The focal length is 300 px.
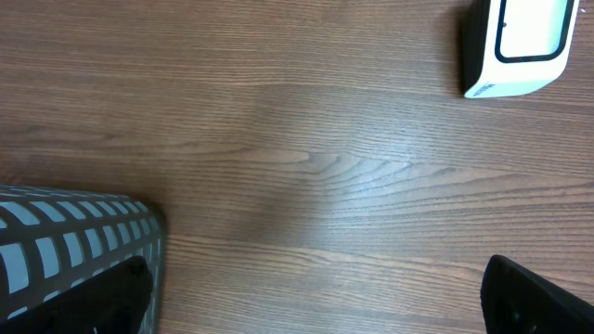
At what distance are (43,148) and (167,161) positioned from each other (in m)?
0.173

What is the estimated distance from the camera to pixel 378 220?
384 millimetres

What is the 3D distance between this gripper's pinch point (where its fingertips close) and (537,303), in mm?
62

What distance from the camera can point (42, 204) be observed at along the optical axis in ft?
0.664

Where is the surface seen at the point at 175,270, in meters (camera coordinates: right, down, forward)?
(-0.160, 0.134, 0.392)

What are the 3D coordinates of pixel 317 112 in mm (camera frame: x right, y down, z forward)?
(26, -71, 390)

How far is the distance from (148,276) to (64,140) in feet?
1.363

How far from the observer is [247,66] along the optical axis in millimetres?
394

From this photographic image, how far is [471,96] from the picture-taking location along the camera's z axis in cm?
37.4

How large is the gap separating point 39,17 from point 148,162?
25.2cm

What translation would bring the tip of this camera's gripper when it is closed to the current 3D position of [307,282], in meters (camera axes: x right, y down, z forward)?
(0.013, 0.113, 0.291)

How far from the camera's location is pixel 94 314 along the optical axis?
66mm

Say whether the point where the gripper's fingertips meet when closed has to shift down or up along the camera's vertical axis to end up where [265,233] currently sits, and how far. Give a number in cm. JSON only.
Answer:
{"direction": "down", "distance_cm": 5.0}

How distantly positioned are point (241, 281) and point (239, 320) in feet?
0.166

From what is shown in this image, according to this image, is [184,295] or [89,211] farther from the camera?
[184,295]

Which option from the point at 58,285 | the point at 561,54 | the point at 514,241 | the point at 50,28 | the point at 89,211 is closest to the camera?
the point at 58,285

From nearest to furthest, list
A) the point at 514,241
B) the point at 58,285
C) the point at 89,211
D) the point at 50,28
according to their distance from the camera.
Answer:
the point at 58,285, the point at 89,211, the point at 514,241, the point at 50,28

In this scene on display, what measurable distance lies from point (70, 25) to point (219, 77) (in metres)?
0.219

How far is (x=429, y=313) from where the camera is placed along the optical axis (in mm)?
380

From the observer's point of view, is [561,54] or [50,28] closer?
[561,54]

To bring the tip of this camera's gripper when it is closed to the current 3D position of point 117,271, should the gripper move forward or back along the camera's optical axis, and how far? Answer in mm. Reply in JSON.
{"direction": "back", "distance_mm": 17}

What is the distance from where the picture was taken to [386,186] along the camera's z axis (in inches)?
15.14

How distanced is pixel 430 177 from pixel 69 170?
18.69 inches

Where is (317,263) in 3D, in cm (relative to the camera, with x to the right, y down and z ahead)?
(2.5, 12.3, 38.6)

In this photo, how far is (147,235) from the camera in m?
0.318

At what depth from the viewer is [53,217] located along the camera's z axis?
0.651 feet
